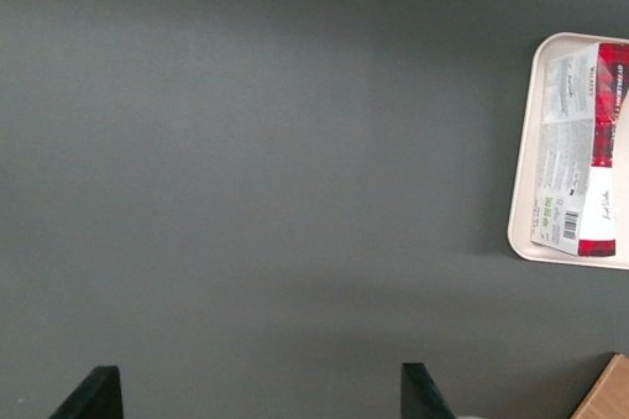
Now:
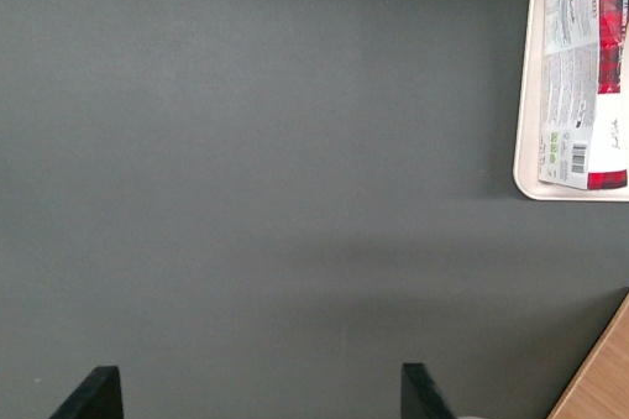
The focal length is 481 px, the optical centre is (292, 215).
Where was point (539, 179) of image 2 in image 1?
[531, 240]
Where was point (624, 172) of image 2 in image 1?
[613, 242]
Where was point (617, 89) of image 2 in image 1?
[609, 164]
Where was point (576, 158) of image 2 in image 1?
[568, 224]
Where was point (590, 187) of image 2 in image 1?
[580, 253]
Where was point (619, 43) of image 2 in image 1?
[613, 122]
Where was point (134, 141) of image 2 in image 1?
[144, 171]
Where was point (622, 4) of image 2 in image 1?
[616, 86]
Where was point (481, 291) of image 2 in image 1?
[469, 344]
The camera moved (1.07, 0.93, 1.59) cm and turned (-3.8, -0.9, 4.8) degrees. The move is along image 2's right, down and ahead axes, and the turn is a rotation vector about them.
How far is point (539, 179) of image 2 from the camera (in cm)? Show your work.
Match in image 1: (531, 240)
Lens distortion: small
Without the rotation = (531, 240) rotated by (3.8, 0.9, -4.8) degrees = (540, 188)
Disparity in y = 188 − 179 = 9 px, too small to triangulate
Depth by eye ≈ 55.4 cm
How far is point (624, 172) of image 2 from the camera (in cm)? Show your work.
Match in image 1: (613, 242)
Lens distortion: small
Without the rotation = (613, 242) rotated by (3.8, 0.9, -4.8) degrees = (624, 183)
Disparity in y = 183 − 172 = 11 px
Pixels from centre = 183 − 215 = -32 px
Depth = (focal length × move down − pixels from centre × move ahead) / disparity = (481 × 0.93 − (-32) × 1.59) / 11 = (447.33 − (-50.88)) / 11 = 498.21 / 11 = 45.3 cm
